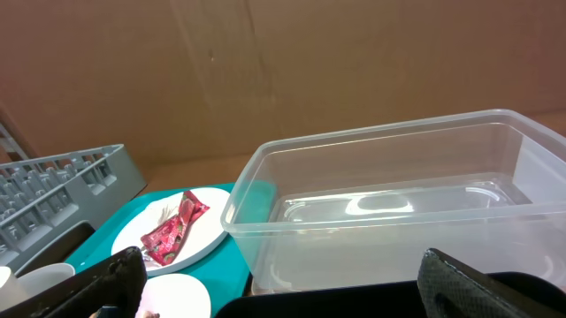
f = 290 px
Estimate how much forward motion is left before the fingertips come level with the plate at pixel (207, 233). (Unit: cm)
25.7

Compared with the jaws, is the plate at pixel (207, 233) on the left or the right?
left

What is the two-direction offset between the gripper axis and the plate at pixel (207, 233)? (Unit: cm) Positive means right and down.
(-10.7, 19.9)

